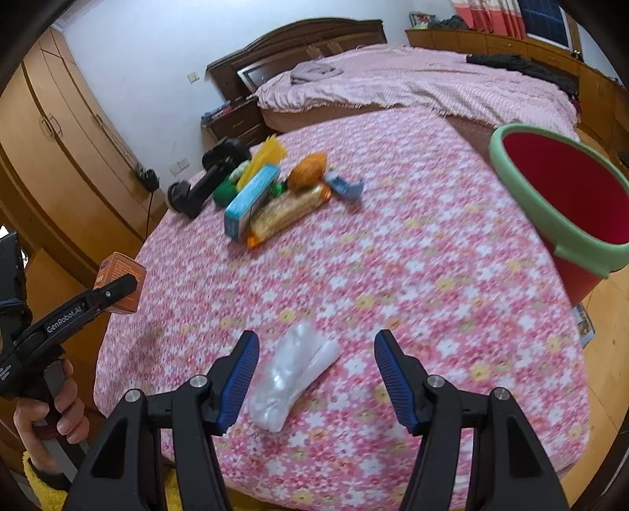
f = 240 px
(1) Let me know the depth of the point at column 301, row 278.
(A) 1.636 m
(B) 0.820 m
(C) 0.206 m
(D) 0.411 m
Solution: C
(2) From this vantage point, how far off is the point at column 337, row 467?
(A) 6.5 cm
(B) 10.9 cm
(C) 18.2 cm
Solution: B
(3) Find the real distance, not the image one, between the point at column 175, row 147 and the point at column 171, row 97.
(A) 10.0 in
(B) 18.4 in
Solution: B
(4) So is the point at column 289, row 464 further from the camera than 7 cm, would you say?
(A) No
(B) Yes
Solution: B
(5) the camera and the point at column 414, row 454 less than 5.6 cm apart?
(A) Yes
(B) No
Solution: B
